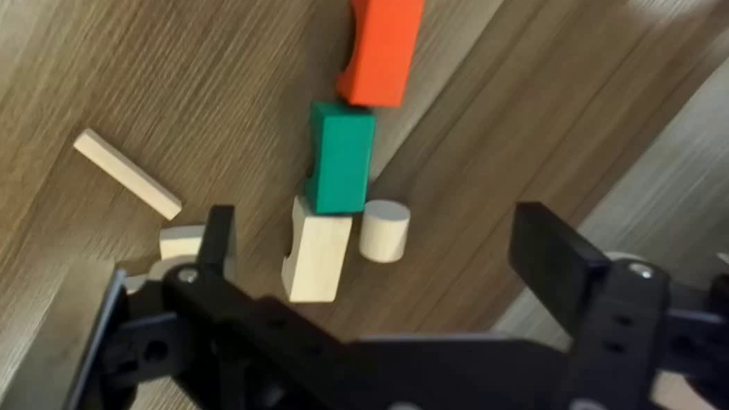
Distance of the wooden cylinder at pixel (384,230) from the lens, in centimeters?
Approximately 32.1 centimeters.
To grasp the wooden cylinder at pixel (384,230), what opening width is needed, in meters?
Somewhere near 0.030 meters.
